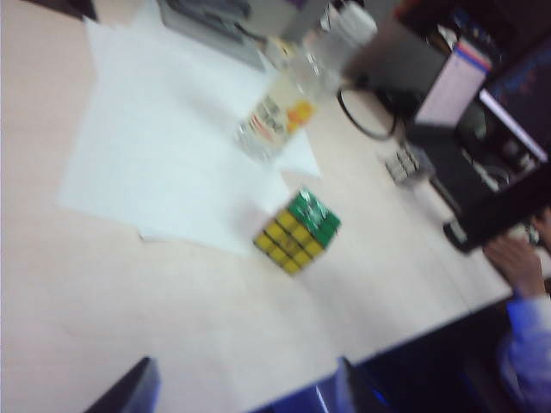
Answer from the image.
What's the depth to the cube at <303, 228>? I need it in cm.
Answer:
Close to 36.9 centimetres.
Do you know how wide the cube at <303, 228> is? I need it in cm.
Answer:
Around 7.8 centimetres, I'd say.
